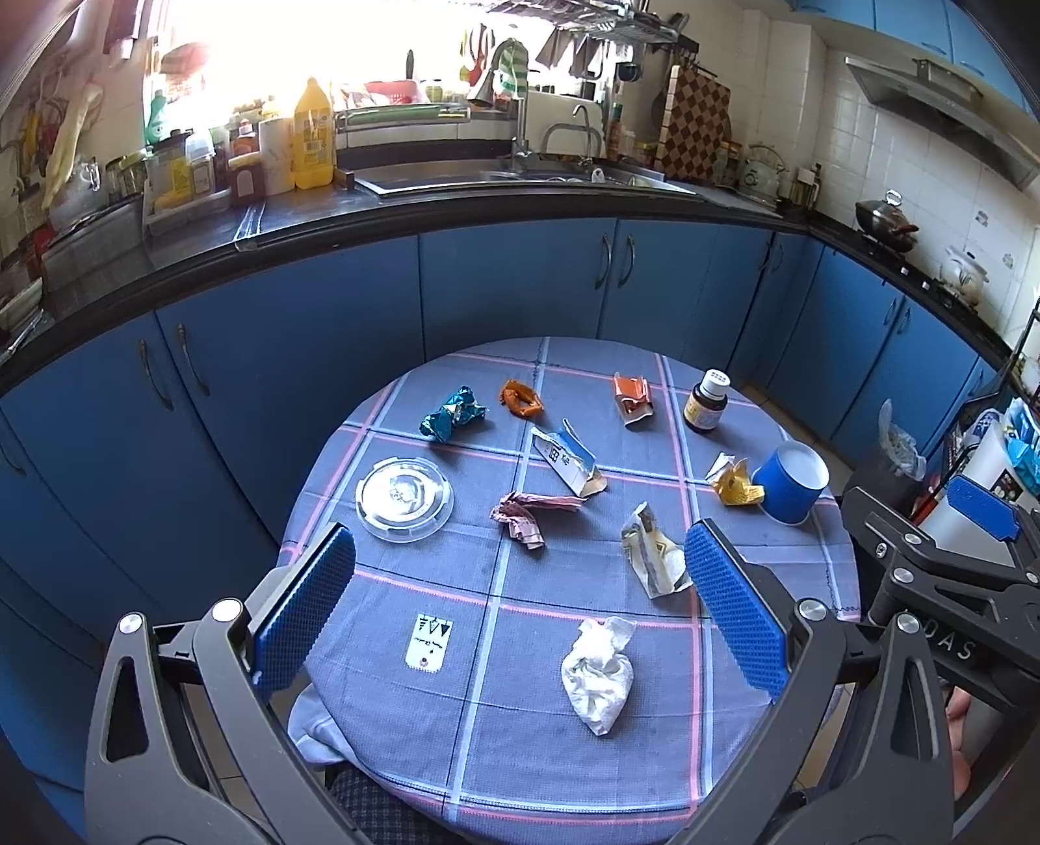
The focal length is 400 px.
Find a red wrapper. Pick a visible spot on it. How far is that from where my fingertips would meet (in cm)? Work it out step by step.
Where the fingertips would meet: at (517, 523), depth ≈ 13.1 cm
Red wrapper: at (632, 398), depth ≈ 42.9 cm
Ahead = object depth - fingertip depth = 42.9 - 13.1 = 29.8 cm
Right of the fingertips ≈ 12.5 cm
Down from the fingertips ≈ -5.7 cm
Total distance = sqrt(ahead^2 + right^2 + down^2) = sqrt(29.8^2 + 12.5^2 + (-5.7)^2) = 32.8 cm
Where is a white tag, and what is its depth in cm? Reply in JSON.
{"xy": [429, 643], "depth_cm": 25.1}
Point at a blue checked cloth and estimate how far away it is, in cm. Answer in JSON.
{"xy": [494, 734], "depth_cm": 20.4}
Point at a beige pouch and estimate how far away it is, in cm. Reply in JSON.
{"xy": [650, 552], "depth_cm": 28.2}
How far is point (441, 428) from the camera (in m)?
0.382
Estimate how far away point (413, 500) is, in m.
0.337
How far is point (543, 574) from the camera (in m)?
0.301
